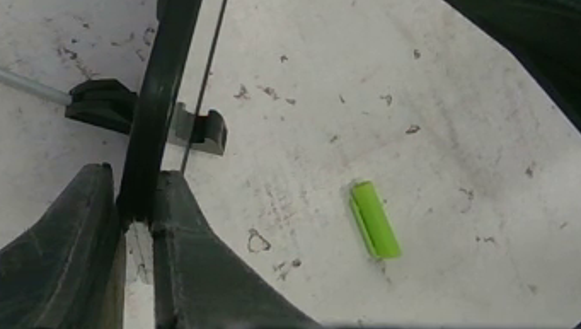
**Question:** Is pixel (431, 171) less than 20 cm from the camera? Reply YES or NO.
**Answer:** NO

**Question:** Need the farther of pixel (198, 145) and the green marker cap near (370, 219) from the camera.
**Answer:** the green marker cap near (370, 219)

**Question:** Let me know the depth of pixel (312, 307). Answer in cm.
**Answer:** approx. 38.0 cm

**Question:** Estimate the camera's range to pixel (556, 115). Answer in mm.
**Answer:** approx. 507 mm

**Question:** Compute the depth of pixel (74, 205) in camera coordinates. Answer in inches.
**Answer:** approx. 4.5 in

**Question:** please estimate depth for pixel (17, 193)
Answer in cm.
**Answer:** approx. 29.6 cm

